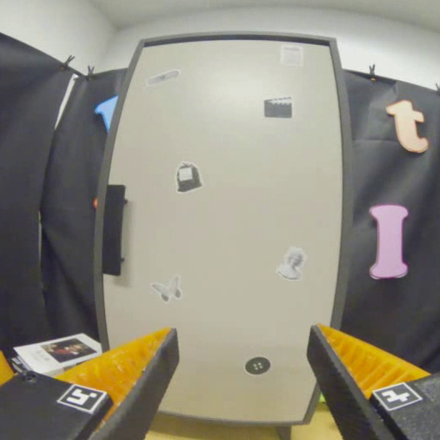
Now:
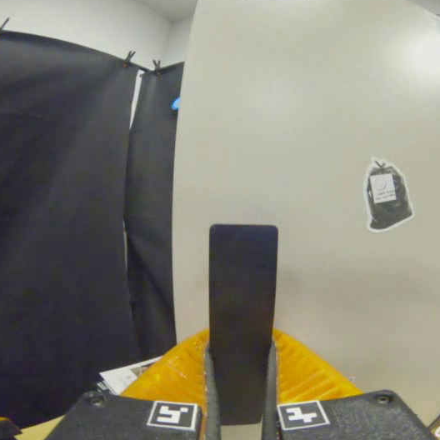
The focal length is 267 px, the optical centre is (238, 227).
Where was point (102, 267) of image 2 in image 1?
[19, 252]
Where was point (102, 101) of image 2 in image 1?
[37, 101]
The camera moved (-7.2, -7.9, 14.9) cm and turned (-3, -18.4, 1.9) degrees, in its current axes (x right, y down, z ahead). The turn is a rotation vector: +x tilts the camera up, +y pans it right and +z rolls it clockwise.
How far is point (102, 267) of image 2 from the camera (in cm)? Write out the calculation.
In image 1: (19, 252)
Lens distortion: too large to triangulate
Depth ~ 89.7 cm
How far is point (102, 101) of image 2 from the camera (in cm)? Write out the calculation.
In image 1: (37, 101)
Lens distortion: too large to triangulate
Depth ~ 84.9 cm
